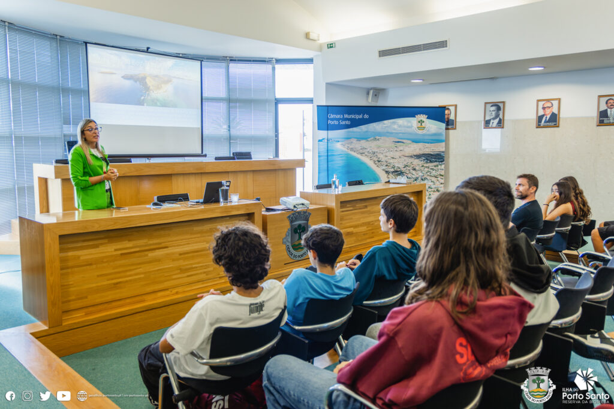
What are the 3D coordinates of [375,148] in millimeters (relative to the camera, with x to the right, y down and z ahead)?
(1135, -940, 7523)

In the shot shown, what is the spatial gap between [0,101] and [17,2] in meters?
1.36

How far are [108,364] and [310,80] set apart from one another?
6.86m

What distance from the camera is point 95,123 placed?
3.72 meters

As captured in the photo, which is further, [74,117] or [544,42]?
[74,117]

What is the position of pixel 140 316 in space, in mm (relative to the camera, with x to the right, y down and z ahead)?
(-1221, 823, 3312)

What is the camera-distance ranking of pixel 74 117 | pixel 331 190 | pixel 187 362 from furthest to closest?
pixel 74 117 → pixel 331 190 → pixel 187 362

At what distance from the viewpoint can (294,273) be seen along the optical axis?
219 centimetres

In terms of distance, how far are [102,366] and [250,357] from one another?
5.04ft

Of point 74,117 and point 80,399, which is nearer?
point 80,399

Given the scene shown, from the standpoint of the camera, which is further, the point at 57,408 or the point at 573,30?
the point at 573,30

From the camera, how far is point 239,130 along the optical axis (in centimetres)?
852

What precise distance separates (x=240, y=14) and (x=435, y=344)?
6.49 metres

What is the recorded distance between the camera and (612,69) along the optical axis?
20.2 feet

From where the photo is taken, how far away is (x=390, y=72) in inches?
271

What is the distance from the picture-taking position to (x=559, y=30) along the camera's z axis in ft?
17.3

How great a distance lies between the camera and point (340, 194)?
481cm

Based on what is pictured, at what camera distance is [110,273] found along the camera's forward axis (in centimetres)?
323

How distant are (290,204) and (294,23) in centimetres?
413

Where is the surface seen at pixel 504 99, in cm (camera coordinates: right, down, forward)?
(316, -169, 722)

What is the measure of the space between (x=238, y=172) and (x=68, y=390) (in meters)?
4.33

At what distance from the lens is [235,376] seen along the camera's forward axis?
181cm

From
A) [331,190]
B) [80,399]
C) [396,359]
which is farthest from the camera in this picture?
[331,190]
